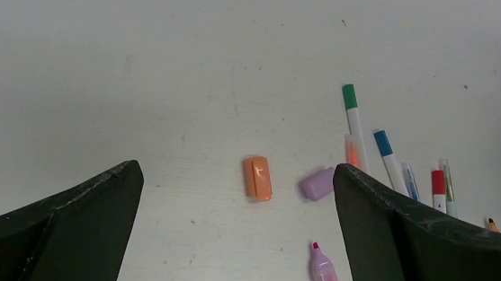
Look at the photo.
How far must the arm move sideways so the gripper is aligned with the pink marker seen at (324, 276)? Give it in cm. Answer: 8.1 cm right.
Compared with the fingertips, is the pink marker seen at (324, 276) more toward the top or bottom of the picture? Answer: The pink marker seen at (324, 276) is closer to the bottom edge than the fingertips.
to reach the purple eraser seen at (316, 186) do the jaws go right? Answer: yes
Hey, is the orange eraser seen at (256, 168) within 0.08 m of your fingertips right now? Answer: no
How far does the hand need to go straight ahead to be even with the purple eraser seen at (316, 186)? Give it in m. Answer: About 0.107 m along the axis.
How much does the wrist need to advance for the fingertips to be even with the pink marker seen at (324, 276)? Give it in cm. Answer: About 3.0 cm.
